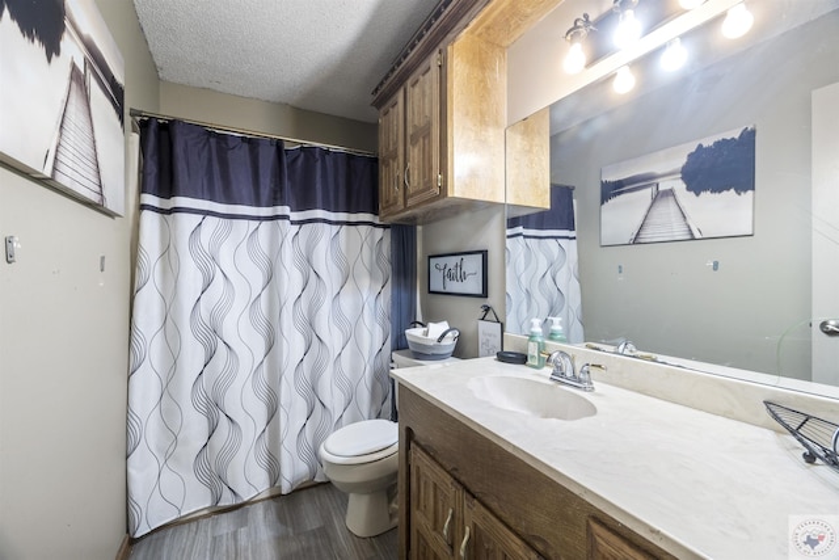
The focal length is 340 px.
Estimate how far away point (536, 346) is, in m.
1.357
